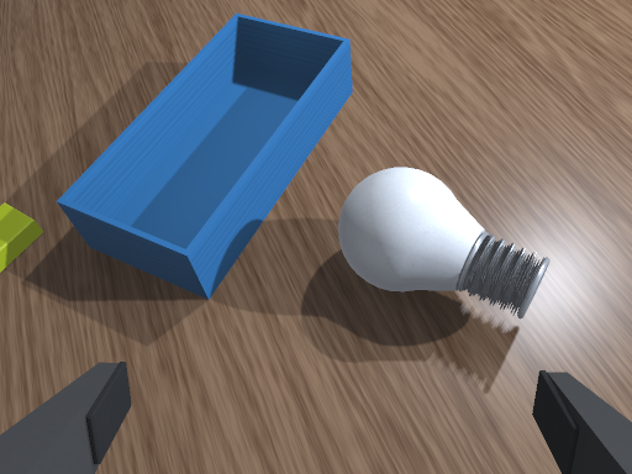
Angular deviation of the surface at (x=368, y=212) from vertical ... 55°
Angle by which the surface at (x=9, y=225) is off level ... 0°
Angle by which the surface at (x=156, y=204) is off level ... 0°
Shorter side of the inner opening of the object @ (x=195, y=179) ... 2.6 inches
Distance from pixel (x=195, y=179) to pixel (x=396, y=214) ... 4.9 inches
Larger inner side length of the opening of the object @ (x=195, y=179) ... 5.6 inches
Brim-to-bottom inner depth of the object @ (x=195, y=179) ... 1.3 inches
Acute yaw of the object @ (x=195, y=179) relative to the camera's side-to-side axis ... 62°
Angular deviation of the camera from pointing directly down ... 36°
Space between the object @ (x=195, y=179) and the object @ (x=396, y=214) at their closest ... 1.7 inches
